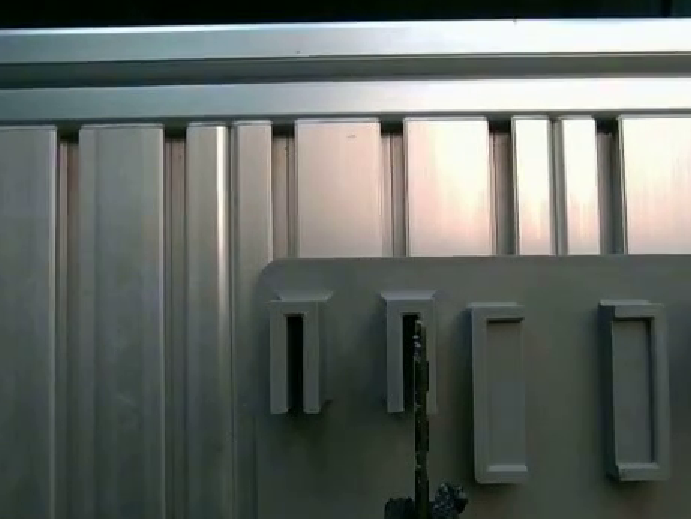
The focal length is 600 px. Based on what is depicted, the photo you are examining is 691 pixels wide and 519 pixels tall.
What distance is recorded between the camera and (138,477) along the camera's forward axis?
0.21 meters

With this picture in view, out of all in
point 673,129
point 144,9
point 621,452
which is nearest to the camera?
point 621,452

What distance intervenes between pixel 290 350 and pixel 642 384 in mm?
117

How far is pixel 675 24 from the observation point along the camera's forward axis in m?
0.21

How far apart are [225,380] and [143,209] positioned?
0.07 meters

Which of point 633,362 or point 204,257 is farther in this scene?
point 204,257

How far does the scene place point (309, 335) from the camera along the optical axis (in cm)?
18.7

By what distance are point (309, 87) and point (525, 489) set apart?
16.1 centimetres

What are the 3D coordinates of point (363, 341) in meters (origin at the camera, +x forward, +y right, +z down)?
(0.205, 0.006, 0.028)

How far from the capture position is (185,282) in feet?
0.71

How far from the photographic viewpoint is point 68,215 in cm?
22.2

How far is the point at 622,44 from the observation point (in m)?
0.21

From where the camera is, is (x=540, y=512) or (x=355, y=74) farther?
(x=355, y=74)

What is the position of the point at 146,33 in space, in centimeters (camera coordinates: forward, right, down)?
(22.2, -7.3, -8.3)

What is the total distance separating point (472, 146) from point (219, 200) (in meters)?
0.09

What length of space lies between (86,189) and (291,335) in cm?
9.6

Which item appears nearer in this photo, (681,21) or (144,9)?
(681,21)

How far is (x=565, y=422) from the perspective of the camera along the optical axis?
20.0 centimetres

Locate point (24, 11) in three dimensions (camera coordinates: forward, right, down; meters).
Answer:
(1.100, -0.576, -0.446)

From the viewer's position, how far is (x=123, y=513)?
212 mm

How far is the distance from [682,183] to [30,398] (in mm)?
248

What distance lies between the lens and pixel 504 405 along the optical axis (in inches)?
7.61

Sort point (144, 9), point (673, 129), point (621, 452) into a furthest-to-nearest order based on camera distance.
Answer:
point (144, 9)
point (673, 129)
point (621, 452)
